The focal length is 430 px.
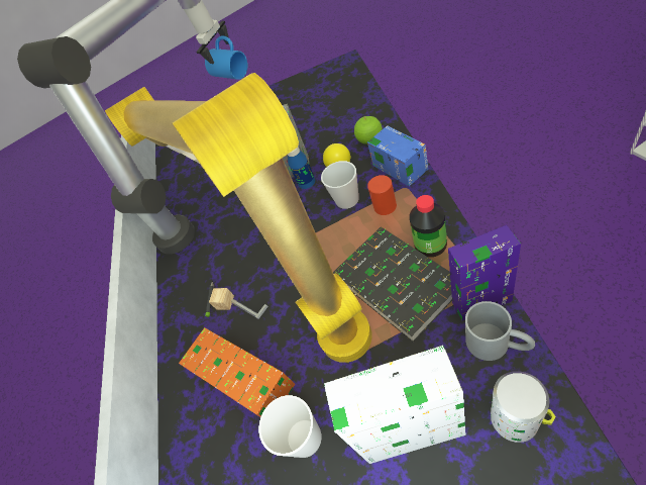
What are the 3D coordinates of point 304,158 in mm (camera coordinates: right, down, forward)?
(-42, -195, 998)

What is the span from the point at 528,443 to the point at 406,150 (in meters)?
0.587

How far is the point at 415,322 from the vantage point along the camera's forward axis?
75.5cm

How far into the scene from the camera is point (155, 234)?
1.058 meters

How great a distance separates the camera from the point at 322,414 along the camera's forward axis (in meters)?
0.734

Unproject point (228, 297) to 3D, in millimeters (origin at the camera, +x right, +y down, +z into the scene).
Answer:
(-198, 116, 908)

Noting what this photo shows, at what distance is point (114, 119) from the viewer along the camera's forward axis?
73.5 cm

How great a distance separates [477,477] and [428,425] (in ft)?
0.455

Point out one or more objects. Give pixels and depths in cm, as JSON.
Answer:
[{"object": "bottle", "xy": [301, 169], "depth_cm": 100.6}, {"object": "cup", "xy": [290, 427], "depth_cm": 72.8}, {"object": "ball", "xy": [335, 154], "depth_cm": 100.8}, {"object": "cylinder", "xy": [382, 195], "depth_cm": 88.9}]

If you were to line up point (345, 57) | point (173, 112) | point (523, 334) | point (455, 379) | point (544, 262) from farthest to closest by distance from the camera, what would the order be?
point (544, 262) → point (345, 57) → point (523, 334) → point (455, 379) → point (173, 112)

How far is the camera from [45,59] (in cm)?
71.8

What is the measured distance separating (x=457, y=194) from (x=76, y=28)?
5.407ft

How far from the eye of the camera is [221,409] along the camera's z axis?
2.587 feet

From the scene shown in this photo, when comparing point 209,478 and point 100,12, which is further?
point 100,12

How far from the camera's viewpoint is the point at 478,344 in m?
0.670

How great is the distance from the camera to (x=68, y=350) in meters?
2.125

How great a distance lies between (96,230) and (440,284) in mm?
2414

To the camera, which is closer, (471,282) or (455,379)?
(455,379)
